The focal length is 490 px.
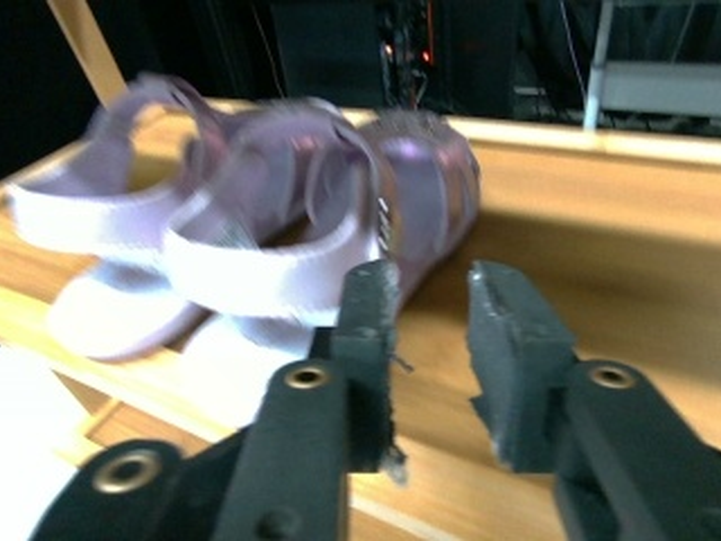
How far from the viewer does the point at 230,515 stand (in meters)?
0.05

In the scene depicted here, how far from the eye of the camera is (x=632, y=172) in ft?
0.76

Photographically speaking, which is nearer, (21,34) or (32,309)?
(32,309)

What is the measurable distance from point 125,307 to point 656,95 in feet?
5.68

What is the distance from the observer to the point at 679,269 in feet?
0.58

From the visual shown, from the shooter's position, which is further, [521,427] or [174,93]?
[174,93]

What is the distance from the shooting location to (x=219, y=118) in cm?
19.0

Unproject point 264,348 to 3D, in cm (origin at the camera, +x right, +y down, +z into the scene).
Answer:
(-3.2, 2.6, 16.8)

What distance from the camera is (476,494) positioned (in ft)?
0.41

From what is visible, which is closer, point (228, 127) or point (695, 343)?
point (695, 343)

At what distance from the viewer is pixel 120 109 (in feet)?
0.65

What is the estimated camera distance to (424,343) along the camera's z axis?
0.559ft

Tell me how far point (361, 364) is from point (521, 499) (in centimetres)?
7.6

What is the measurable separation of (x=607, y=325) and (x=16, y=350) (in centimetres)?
22.9

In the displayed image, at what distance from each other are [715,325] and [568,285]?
0.159 ft

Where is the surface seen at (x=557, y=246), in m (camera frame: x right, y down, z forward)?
(0.082, -0.010, 0.200)

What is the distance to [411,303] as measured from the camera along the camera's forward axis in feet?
0.61

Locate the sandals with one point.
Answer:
[248, 226]
